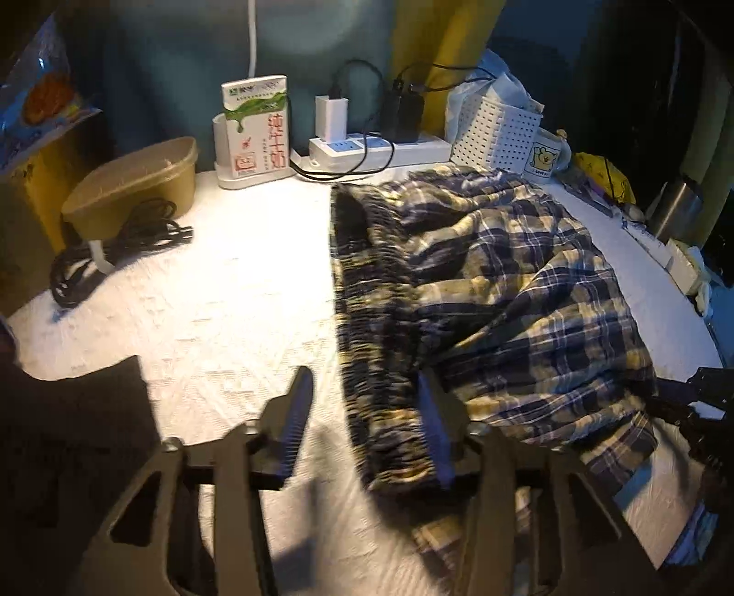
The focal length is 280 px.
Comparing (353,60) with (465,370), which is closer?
(465,370)

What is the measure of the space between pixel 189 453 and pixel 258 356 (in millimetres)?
86

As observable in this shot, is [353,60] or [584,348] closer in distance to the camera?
[584,348]

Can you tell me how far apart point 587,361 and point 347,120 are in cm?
34.6

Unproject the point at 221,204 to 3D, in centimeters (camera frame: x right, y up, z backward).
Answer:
(-13.9, 9.6, -23.9)

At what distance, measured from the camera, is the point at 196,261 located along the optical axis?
0.19 metres

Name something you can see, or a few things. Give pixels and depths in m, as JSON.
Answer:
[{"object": "white cloth", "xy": [220, 312], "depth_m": 0.162}, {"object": "plaid pants", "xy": [496, 293], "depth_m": 0.121}]

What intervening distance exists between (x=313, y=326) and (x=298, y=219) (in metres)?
0.11

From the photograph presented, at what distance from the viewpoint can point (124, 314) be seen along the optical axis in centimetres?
14.8

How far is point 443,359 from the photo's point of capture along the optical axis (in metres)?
0.12

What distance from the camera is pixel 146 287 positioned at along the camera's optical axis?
0.17 m

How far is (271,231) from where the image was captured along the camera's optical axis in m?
0.21

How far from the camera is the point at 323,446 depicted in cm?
12.2

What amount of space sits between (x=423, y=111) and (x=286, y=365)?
0.36 metres

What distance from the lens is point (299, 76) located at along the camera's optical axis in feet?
0.76

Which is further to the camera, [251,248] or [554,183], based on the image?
[554,183]

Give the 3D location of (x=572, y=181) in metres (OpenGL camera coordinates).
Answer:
(0.341, 0.197, -0.334)

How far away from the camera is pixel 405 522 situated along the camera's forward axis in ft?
0.33
